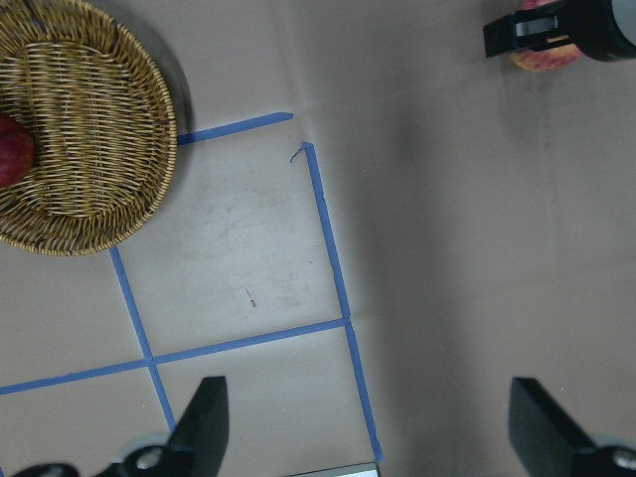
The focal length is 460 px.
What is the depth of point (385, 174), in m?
0.484
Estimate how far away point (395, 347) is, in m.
0.526
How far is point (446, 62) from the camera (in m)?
0.460
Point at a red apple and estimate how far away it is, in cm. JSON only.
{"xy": [16, 141], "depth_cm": 43.6}
